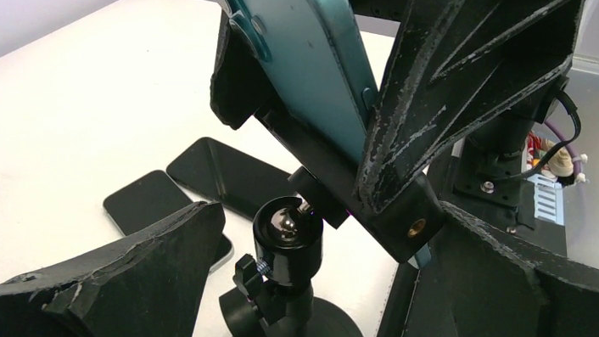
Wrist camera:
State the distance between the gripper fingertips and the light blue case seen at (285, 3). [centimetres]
8.1 cm

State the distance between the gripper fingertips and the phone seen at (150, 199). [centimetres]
30.8 cm

